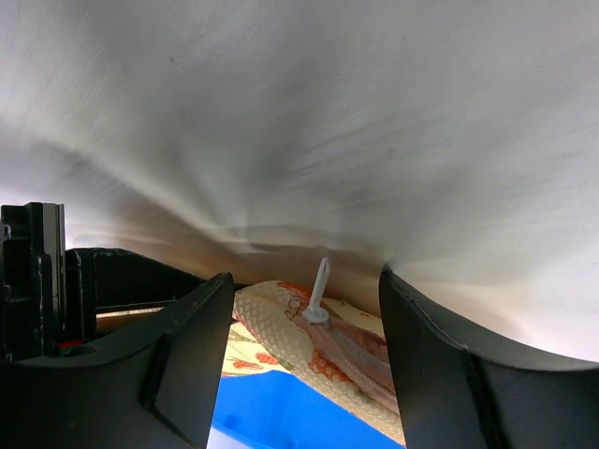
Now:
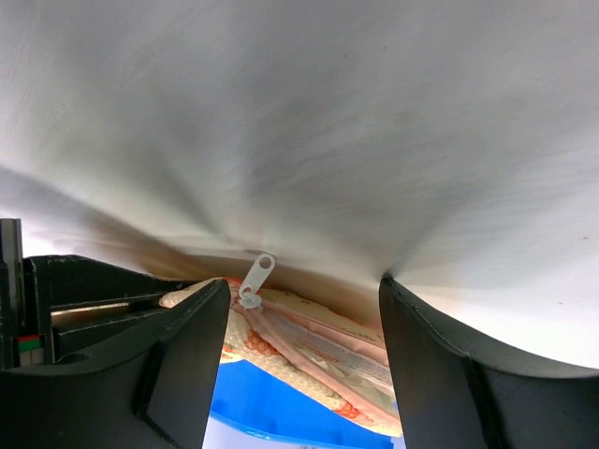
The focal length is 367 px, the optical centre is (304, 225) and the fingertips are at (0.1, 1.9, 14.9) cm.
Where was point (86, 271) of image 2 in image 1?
[132, 268]
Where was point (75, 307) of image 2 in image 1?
[121, 309]
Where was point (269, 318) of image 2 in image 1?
[336, 337]
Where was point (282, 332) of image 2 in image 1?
[351, 355]
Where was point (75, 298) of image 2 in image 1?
[121, 299]
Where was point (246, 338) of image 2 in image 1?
[311, 359]
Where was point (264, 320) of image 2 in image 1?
[330, 339]
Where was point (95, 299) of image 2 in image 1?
[142, 301]
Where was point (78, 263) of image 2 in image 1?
[124, 258]
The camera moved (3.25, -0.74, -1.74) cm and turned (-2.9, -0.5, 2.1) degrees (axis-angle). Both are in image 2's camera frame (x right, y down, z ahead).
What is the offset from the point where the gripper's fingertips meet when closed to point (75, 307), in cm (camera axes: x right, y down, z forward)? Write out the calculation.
Same point in image 1: (121, 309)
Lens distortion: small
Corrected for the turn = (121, 309) rotated by (2.9, 0.5, -2.1) degrees = (130, 296)
Shift in x = 130 - 75 = 55 px
Pixels from centre = 130 - 304 = -174 px
Depth = (focal length × move right - pixels from centre × move ahead) / shift = (367 × 3.25 - (-174) × (-1.74)) / 55 = (1192.75 - 302.76) / 55 = 889.99 / 55 = 16.2 cm
Right of the camera ≈ -10.3 cm
Down from the camera ≈ 3.7 cm
From the fingertips = (right, down, depth) - fingertips = (-10.3, 3.7, 16.2) - (0.1, 1.9, 14.9) = (-10.4, 1.8, 1.3) cm
Between the fingers? no
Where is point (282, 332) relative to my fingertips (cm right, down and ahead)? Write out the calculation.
Same point in image 1: (351, 355)
Lens distortion: small
Corrected for the turn = (351, 355) rotated by (2.9, 0.5, -2.1) degrees = (358, 333)
Shift in x = 358 - 282 = 76 px
Pixels from centre = 358 - 304 = 54 px
Depth = (focal length × move right - pixels from centre × move ahead) / shift = (367 × 3.25 - 54 × (-1.74)) / 76 = (1192.75 - (-93.96)) / 76 = 1286.71 / 76 = 16.9 cm
Right of the camera = (x - centre x) × depth / focal length = (282 - 304) × 16.9 / 367 = -1.0 cm
Down from the camera = (y - centre y) × depth / focal length = (332 - 225) × 16.9 / 367 = 4.9 cm
From the fingertips = (right, down, depth) - fingertips = (-1.0, 4.9, 16.9) - (0.1, 1.9, 14.9) = (-1.1, 3.0, 2.0) cm
Between the fingers? no
